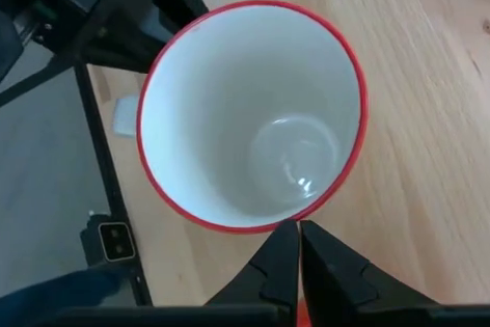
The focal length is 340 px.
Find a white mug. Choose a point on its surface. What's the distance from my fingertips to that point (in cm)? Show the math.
Where the fingertips would meet: at (306, 234), depth ~ 10.9 cm
White mug: at (246, 120), depth ~ 15.5 cm
Forward = object depth - fingertip depth = 15.5 - 10.9 = 4.6 cm
Right of the fingertips ~ -2.3 cm
Down from the fingertips ~ -4.4 cm
Total distance = sqrt(forward**2 + right**2 + down**2) = sqrt(4.6**2 + (-2.3)**2 + (-4.4)**2) = 6.8 cm
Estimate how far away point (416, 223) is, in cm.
19.9
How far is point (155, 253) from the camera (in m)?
0.392
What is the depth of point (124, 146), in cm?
42.3
